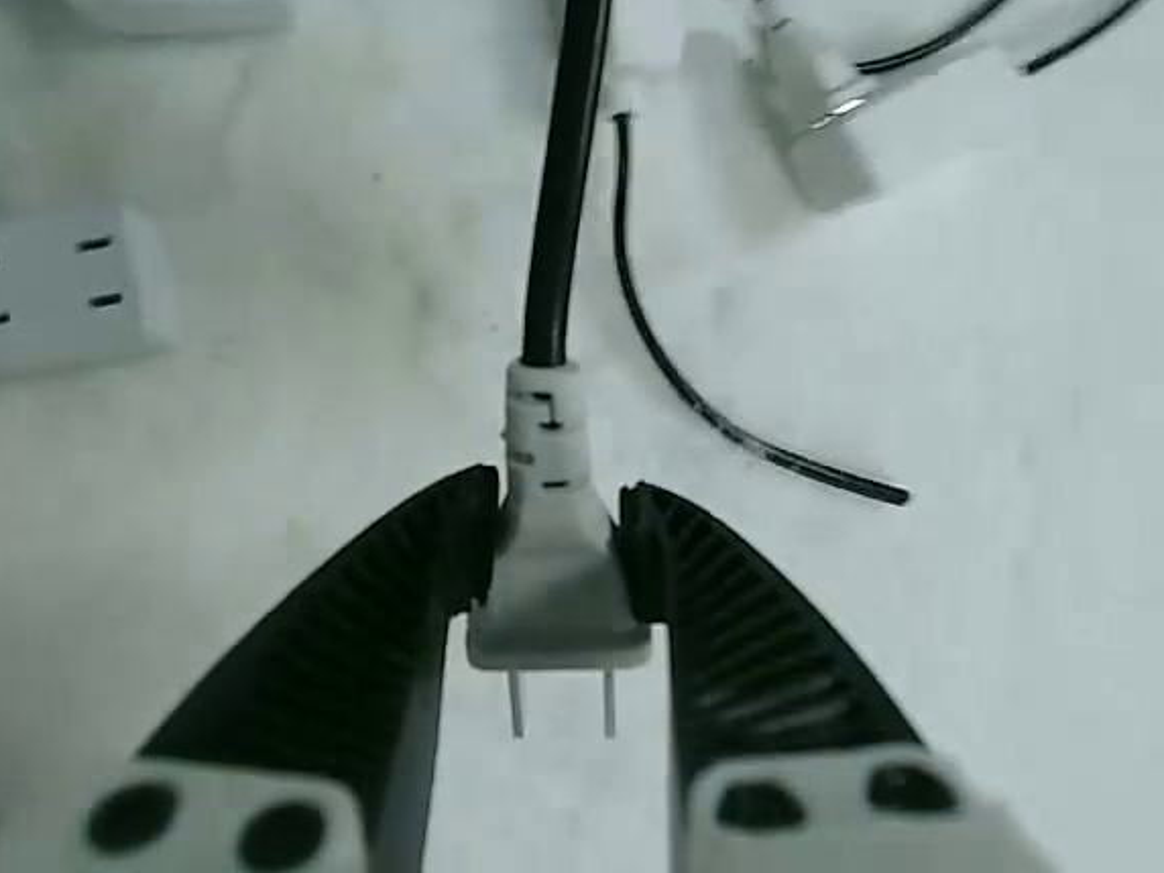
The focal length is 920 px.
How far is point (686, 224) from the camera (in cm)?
22.5
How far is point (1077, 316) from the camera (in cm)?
23.6
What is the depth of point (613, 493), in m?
0.217
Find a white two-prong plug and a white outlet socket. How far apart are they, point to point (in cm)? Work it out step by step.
White two-prong plug: at (558, 599), depth ≈ 12.1 cm
White outlet socket: at (51, 287), depth ≈ 20.1 cm
Gap across the image ≈ 12.0 cm
Depth gap = 20.1 − 12.1 = 8.0 cm
Straight-line distance = √(gap across the image² + depth gap²) = √(12.0² + 8.0²) = 14.4 cm
